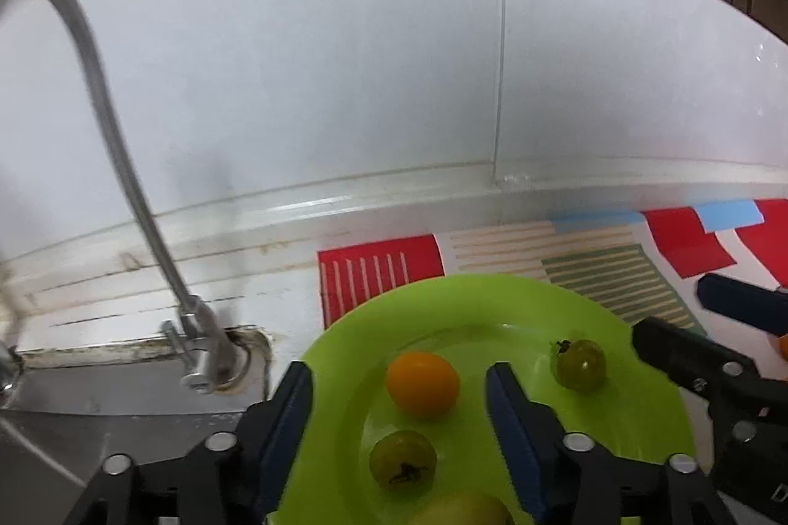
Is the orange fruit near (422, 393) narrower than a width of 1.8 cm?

no

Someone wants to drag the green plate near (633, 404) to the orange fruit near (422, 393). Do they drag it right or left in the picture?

left

